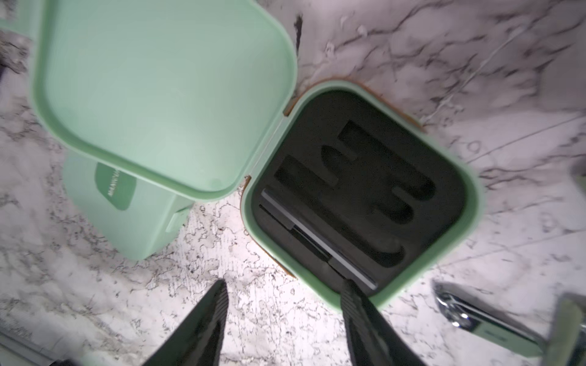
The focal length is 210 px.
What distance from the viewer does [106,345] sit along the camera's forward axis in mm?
262

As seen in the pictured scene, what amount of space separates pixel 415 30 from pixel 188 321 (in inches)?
6.35

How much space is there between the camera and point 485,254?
118mm

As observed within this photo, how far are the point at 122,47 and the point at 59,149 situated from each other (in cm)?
23.0

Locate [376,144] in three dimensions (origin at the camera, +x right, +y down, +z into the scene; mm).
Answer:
(50, -17, 114)

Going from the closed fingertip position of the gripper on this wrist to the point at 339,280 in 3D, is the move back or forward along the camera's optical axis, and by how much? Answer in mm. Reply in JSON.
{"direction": "forward", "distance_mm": 40}

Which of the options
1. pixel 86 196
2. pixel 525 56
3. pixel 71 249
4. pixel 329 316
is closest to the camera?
pixel 525 56

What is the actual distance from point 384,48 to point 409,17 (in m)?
0.017

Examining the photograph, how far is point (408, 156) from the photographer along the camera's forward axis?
0.360 ft

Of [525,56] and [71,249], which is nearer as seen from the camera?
[525,56]

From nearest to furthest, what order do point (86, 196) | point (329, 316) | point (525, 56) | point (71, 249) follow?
point (525, 56), point (329, 316), point (86, 196), point (71, 249)

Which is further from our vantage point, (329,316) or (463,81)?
(329,316)

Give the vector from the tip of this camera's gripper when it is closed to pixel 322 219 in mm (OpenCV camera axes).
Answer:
(22, -26, 35)

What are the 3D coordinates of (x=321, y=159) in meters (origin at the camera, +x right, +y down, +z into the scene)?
(0.021, -0.010, 0.122)

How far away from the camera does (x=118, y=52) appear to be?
84 mm

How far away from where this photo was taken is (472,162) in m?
0.112

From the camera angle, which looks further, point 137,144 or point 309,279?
point 309,279

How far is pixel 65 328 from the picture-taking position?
0.947 feet

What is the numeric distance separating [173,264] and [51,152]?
7.47 inches

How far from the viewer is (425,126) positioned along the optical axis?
115 millimetres

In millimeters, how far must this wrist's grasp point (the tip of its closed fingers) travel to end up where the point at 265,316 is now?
100

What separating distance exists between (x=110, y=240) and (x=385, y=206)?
8.71 inches

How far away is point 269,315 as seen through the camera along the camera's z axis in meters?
0.173

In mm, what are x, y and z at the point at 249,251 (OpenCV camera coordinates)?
(-30, 56, 168)

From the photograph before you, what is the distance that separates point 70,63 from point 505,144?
0.679 feet

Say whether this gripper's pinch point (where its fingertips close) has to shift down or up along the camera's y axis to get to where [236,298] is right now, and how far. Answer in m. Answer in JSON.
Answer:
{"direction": "down", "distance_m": 0.049}

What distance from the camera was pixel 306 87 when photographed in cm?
13.1
